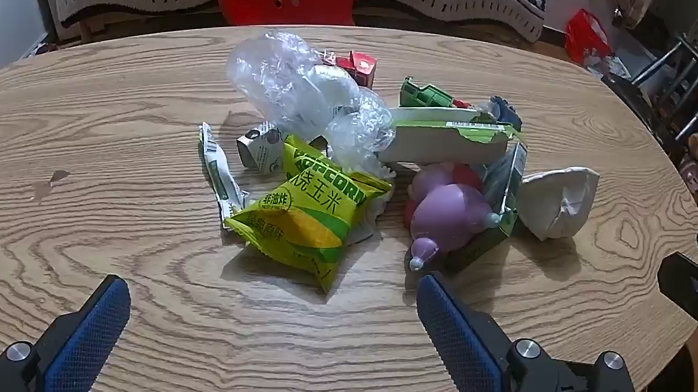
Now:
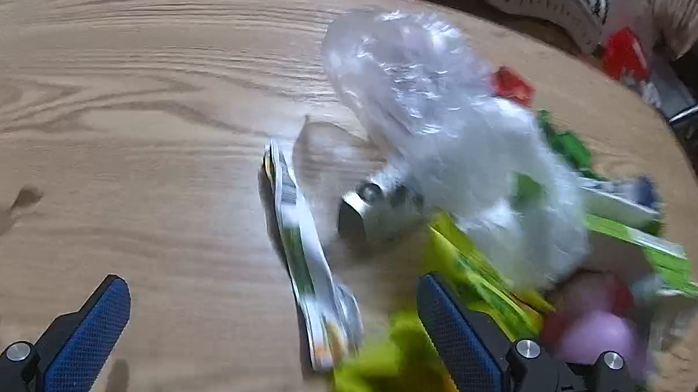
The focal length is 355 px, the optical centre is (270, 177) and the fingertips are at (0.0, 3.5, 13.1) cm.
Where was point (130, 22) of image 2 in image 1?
[116, 72]
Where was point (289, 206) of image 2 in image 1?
[211, 152]
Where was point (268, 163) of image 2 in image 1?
[201, 134]
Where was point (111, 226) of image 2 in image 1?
[113, 180]
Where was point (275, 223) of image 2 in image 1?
[207, 165]
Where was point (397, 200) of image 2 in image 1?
[272, 138]
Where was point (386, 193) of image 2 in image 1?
[262, 133]
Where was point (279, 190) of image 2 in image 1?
[206, 145]
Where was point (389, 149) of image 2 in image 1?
[267, 116]
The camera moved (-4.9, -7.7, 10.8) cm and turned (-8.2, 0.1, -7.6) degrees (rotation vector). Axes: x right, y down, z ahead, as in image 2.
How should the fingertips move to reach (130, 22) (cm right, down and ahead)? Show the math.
In image 1: (116, 72)
Lens distortion: significant, but it mostly cancels in the depth
Corrected for the turn = (116, 72) rotated by (8.2, -0.1, 7.6) degrees = (126, -7)
Parallax in y = -7 - 22 = -29 px
Pixels from centre = -7 - 177 = -184 px
Depth = (focal length * move down - pixels from centre * move ahead) / parallax = (355 * (-7.7) - (-184) * 10.8) / (-29) = (-2733.5 - (-1987.2)) / (-29) = -746.3 / (-29) = 25.7 cm
Right of the camera: about -11.5 cm
Down from the camera: about -12.8 cm
Offset = (right, down, depth) - fingertips = (-11.5, -12.8, 25.7) - (0.0, 3.5, 13.1) = (-11.5, -16.3, 12.6) cm
If I closed now, would that point be between the fingertips? no
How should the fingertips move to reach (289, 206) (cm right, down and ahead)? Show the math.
In image 1: (211, 152)
Lens distortion: small
Corrected for the turn = (211, 152) rotated by (8.2, -0.1, 7.6) degrees = (216, 92)
Parallax in y = 92 - 206 = -114 px
Pixels from centre = 92 - 177 = -85 px
Depth = (focal length * move down - pixels from centre * move ahead) / parallax = (355 * (-7.7) - (-85) * 10.8) / (-114) = (-2733.5 - (-918)) / (-114) = -1815.5 / (-114) = 15.9 cm
Right of the camera = (x - centre x) * depth / focal length = (289 - 270) * 15.9 / 355 = 0.9 cm
Down from the camera = (y - centre y) * depth / focal length = (206 - 177) * 15.9 / 355 = 1.3 cm
Offset = (right, down, depth) - fingertips = (0.9, 1.3, 15.9) - (0.0, 3.5, 13.1) = (0.9, -2.2, 2.8) cm
If I closed now, would that point be between the fingertips? no
